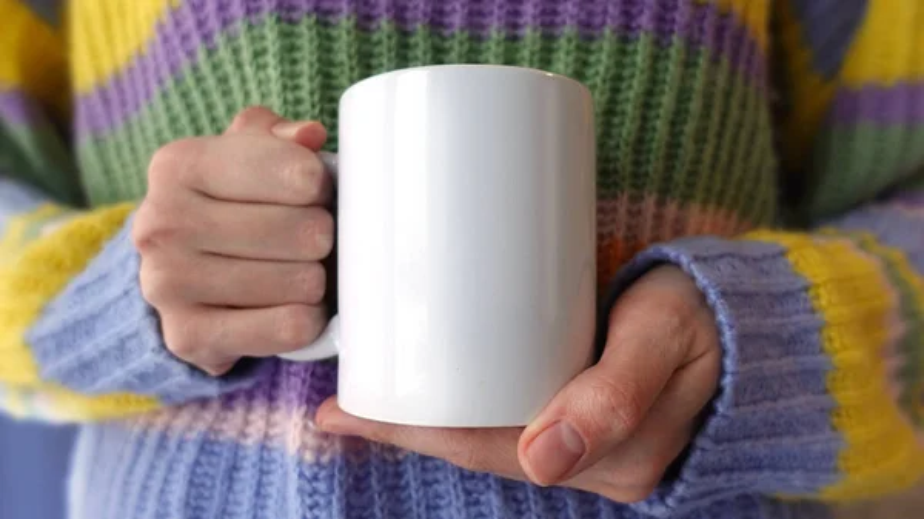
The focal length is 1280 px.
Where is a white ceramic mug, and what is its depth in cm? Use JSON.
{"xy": [462, 244], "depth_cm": 33.7}
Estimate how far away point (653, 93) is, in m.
0.430
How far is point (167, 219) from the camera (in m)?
0.374
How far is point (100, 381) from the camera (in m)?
0.430
